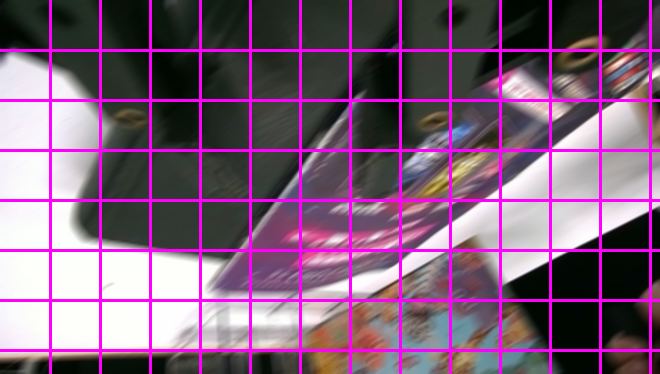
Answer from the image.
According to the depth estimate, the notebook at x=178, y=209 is 168 mm from the camera.
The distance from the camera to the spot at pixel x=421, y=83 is 62 mm.
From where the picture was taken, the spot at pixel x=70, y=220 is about 210 mm away.
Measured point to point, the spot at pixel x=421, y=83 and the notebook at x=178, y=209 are 145 mm apart.
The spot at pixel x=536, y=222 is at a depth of 382 mm.
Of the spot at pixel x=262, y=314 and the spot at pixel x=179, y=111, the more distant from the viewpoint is the spot at pixel x=262, y=314.
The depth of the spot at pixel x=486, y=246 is 402 mm.
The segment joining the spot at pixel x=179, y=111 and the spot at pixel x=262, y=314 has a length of 358 mm.
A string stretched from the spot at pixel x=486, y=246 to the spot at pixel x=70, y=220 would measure 401 mm.
